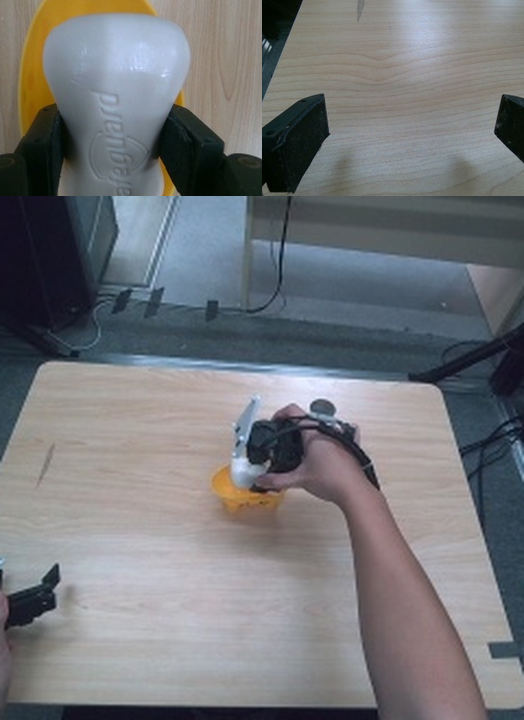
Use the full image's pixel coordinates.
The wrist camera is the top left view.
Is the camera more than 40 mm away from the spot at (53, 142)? Yes
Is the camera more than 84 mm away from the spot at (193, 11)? Yes
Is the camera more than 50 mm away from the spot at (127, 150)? Yes
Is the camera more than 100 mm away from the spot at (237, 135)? Yes
